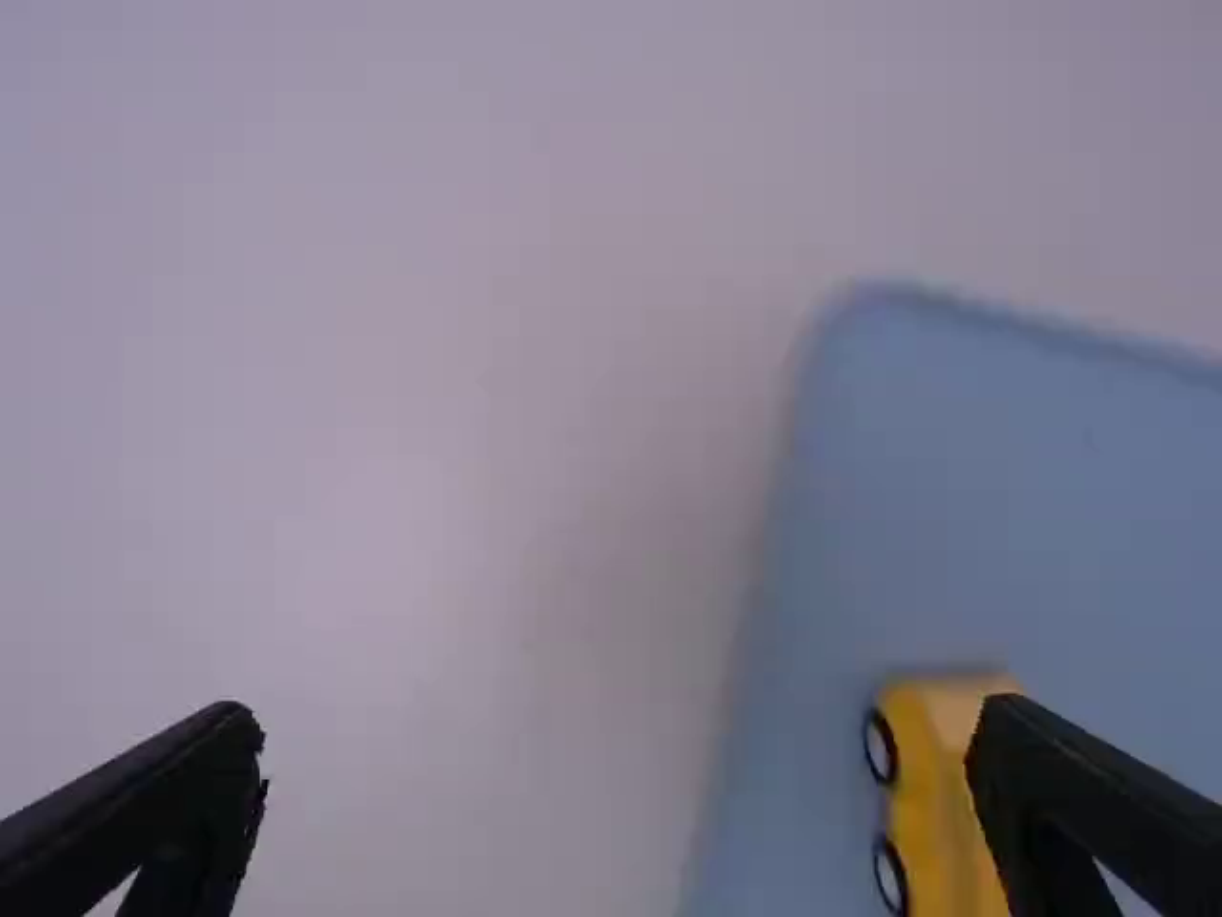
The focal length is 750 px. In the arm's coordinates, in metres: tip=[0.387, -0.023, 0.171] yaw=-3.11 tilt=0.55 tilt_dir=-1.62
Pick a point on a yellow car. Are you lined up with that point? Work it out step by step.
Yellow car: at (936, 870)
Going straight down, the gripper lands at: (595, 604)
Gap right in the image ≈ 0.124 m
Gap up in the image ≈ -0.096 m
Image right, in the arm's axes = (cos(yaw), sin(yaw)) = (cos(-3.11), sin(-3.11)) = (-1.000, -0.032)
Image up, in the arm's axes = (-sin(yaw), cos(yaw)) = (0.032, -1.000)
Move = gap right * image right + gap up * image up = 0.124 * (-1.000, -0.032) + (-0.096) * (0.032, -1.000) = (-0.127, 0.092) m
New position = tip + move = (0.387, -0.023) + (-0.127, 0.092) = (0.260, 0.069) m
Distance to move = sqrt((-0.127)^2 + 0.092^2) = 0.157 m
Lined up (within 0.02 m)? 0.157 >= 0.02, so no
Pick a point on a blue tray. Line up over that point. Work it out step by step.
Blue tray: at (999, 495)
Going straight down, the gripper lands at: (595, 604)
Gap right in the image ≈ 0.175 m
Gap up in the image ≈ 0.042 m
Image right, in the arm's axes = (cos(yaw), sin(yaw)) = (cos(-3.11), sin(-3.11)) = (-1.000, -0.032)
Image up, in the arm's axes = (-sin(yaw), cos(yaw)) = (0.032, -1.000)
Move = gap right * image right + gap up * image up = 0.175 * (-1.000, -0.032) + 0.042 * (0.032, -1.000) = (-0.174, -0.048) m
New position = tip + move = (0.387, -0.023) + (-0.174, -0.048) = (0.213, -0.071) m
Distance to move = sqrt((-0.174)^2 + (-0.048)^2) = 0.180 m
Lined up before the move (within 0.02 m)? 0.180 >= 0.02, so no
